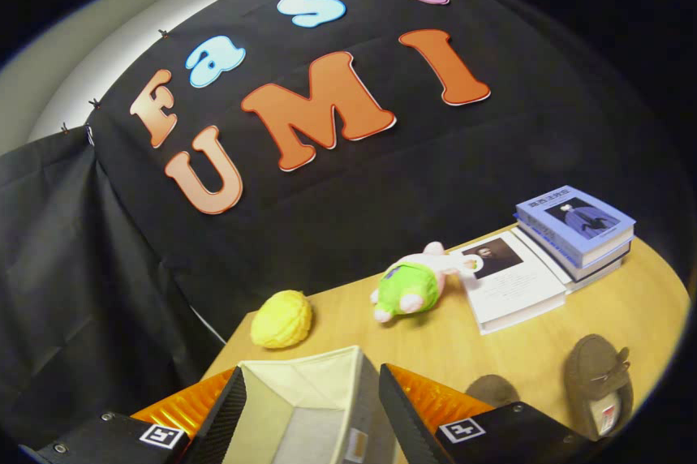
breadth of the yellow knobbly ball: 14.5 cm
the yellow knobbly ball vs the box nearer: the box
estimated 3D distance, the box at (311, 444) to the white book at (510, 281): 45.1 cm
